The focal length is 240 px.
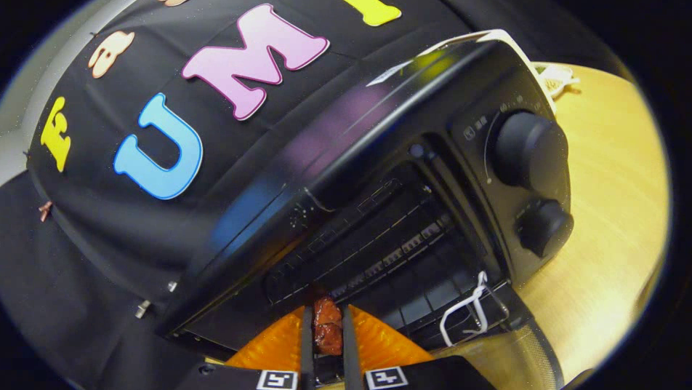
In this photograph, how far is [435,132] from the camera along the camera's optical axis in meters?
0.07

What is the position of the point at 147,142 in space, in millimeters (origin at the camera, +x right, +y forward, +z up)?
(-589, 520, 198)

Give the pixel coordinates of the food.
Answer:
[327, 325]

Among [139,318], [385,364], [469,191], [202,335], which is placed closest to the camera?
[385,364]

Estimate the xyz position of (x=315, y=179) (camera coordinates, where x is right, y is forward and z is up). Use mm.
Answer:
(-10, 77, 6)

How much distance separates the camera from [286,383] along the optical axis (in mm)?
50

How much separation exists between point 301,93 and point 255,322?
0.60 metres

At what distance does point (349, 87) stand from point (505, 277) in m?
0.61

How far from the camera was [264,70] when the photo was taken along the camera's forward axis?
0.54 m

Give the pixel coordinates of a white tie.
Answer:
(464,311)

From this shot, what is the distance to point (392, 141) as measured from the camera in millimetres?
73

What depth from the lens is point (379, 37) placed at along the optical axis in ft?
1.80

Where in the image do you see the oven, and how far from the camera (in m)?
(371,180), 0.078 m

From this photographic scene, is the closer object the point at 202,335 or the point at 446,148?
the point at 446,148

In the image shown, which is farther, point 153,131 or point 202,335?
point 153,131

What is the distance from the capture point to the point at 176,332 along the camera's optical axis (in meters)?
0.12

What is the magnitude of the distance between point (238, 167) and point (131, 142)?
1.301 ft

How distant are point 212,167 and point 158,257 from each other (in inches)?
16.49

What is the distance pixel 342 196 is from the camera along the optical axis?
7.8 centimetres

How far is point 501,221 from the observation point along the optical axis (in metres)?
0.10

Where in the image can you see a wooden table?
(611,230)
